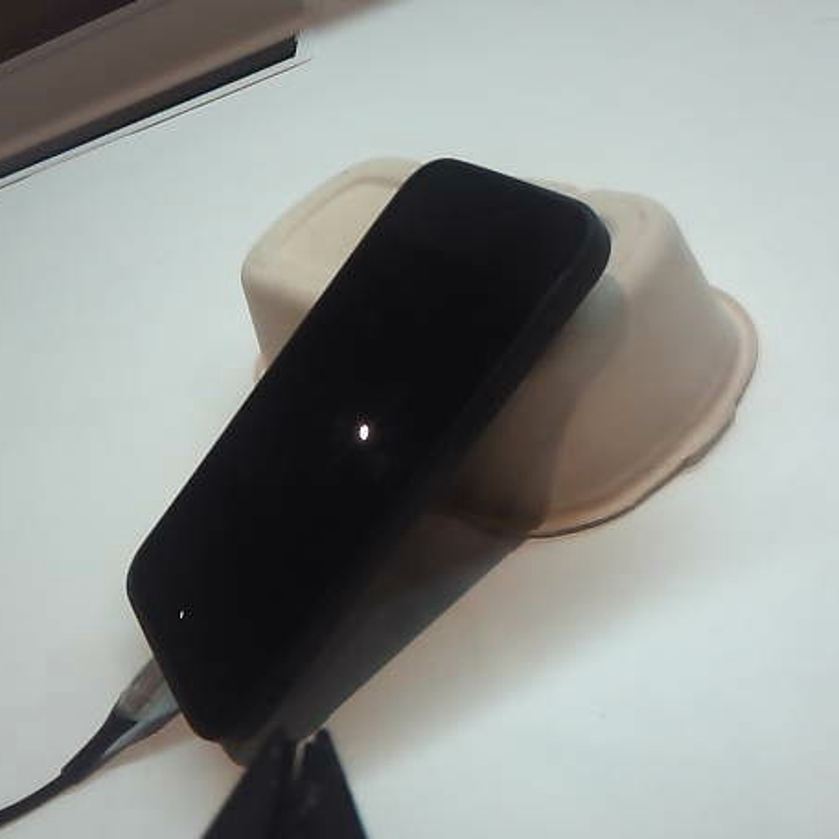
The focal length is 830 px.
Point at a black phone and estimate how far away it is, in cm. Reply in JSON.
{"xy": [473, 265], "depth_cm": 21.7}
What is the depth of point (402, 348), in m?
0.220
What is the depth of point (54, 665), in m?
0.274
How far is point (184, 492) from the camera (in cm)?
25.3
